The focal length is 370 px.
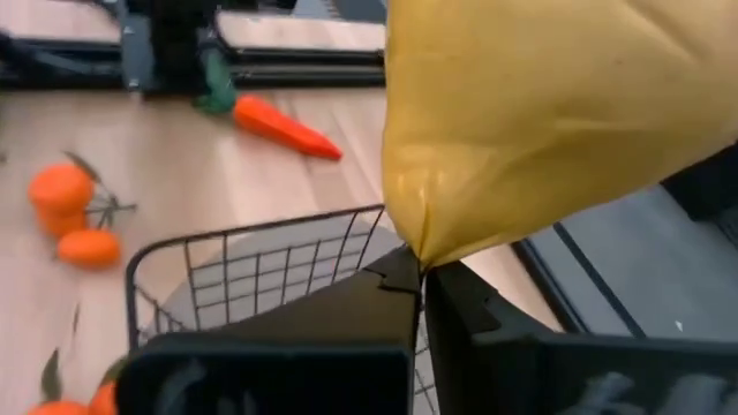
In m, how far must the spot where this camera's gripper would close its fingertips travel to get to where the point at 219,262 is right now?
0.302

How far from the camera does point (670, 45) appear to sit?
0.080m

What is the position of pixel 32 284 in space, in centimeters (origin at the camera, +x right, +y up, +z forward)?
(-27.7, -6.4, 30.8)

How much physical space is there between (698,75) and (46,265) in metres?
0.428

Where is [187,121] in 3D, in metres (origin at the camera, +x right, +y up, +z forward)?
(-0.219, 0.104, 0.455)

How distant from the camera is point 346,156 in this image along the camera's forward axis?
50.5 cm

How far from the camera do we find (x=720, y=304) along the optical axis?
5.586ft

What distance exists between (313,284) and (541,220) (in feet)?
1.037

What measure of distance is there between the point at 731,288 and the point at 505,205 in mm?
2461

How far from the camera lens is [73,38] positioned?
0.457 meters

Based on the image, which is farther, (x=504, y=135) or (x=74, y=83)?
(x=74, y=83)

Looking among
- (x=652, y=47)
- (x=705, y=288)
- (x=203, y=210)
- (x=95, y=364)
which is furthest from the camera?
(x=705, y=288)

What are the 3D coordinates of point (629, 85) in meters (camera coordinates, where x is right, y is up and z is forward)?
(0.058, 0.027, 0.082)

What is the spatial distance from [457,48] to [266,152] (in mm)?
403

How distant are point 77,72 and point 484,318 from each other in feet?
1.740

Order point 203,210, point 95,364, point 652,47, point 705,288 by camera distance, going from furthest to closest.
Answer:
point 705,288, point 203,210, point 95,364, point 652,47

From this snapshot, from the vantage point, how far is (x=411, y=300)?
68 mm

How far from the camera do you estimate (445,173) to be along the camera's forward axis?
0.093 metres

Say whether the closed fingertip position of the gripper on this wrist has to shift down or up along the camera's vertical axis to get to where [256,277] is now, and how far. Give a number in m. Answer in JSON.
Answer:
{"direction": "down", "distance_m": 0.045}

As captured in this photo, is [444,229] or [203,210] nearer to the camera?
[444,229]

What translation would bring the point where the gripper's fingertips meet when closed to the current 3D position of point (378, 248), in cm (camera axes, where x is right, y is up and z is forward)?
(0.3, -3.0, 32.6)

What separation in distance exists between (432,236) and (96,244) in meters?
0.336

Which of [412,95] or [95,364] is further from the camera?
[95,364]

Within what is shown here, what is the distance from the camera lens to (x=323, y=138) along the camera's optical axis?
1.593 ft

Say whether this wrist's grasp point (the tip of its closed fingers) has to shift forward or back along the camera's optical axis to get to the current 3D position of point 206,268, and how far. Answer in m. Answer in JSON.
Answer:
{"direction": "forward", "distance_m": 0.249}

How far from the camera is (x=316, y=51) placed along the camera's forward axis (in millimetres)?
597

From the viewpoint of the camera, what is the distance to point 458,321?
72 millimetres
